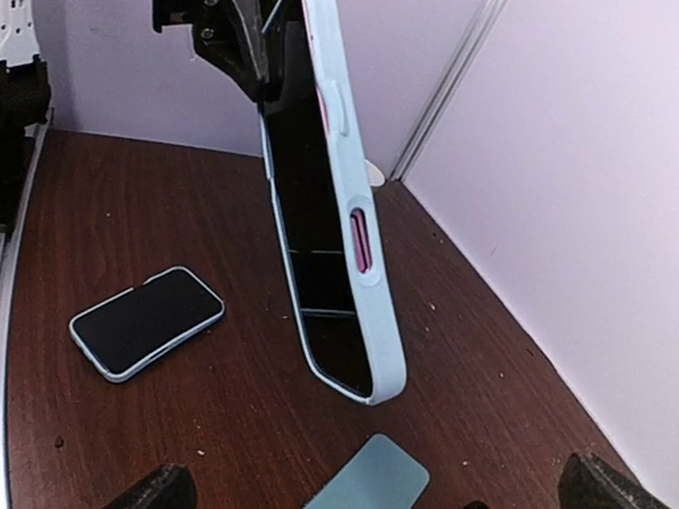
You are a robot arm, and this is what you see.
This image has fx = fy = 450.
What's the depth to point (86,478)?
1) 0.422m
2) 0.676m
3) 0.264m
3) 0.264m

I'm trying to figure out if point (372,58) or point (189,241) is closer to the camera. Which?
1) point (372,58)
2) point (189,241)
2) point (189,241)

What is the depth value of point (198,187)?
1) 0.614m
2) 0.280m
1) 0.614m

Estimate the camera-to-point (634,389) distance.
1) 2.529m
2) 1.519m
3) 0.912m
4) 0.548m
4) 0.548m

